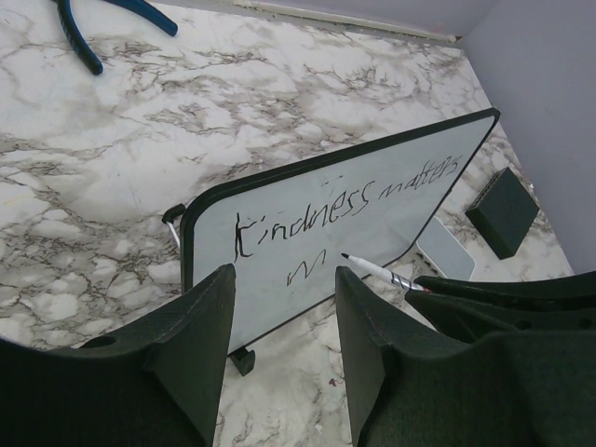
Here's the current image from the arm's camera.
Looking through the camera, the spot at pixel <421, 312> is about 11.2 in away.
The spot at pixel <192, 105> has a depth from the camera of 16.6 in.
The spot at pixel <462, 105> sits 28.0 in from the camera.
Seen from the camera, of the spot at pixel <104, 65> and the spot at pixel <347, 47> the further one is the spot at pixel <347, 47>.
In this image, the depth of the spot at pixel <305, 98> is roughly 20.2 in.
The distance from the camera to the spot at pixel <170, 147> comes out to 15.4 in.
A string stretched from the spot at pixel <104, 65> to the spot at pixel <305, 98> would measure 9.9 in.
